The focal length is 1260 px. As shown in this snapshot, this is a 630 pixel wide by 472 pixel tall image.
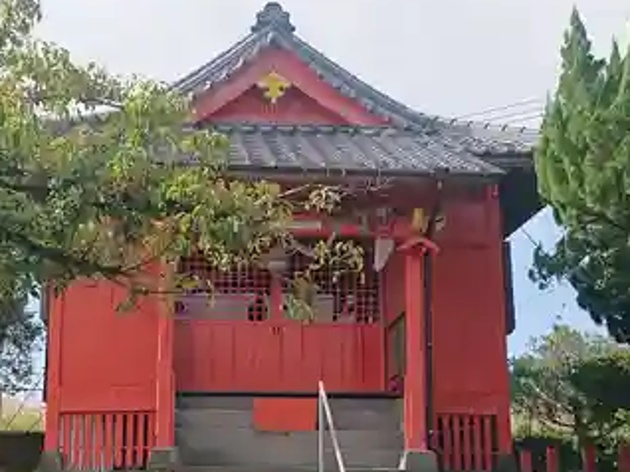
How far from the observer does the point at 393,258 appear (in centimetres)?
1600

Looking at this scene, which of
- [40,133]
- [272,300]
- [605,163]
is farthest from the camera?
[272,300]

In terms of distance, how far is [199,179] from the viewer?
7819 mm

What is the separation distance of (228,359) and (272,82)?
3926 mm

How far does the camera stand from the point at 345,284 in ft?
54.6

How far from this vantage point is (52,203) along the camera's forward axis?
7.35 metres

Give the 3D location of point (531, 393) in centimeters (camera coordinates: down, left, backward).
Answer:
(235, -323, -1912)

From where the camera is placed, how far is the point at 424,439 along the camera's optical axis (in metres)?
14.6

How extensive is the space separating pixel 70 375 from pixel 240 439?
224 cm

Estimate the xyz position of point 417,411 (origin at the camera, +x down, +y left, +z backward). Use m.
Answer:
(2.01, -1.17, -14.61)

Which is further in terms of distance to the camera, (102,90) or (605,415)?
(605,415)

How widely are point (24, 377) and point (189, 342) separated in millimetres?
9124

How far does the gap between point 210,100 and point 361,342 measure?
3.90m

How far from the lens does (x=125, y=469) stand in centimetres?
1454

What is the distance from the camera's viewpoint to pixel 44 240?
7.42 meters

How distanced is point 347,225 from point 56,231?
8.25m

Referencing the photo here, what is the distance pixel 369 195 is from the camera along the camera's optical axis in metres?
15.2

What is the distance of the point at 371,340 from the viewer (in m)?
16.3

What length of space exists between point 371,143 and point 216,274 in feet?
8.60

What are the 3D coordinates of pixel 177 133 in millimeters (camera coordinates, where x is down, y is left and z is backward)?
(-635, 858, -7843)

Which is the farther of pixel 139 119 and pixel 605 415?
pixel 605 415

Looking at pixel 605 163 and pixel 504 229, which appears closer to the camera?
pixel 605 163

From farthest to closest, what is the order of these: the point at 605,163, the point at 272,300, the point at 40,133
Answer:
the point at 272,300 > the point at 605,163 > the point at 40,133
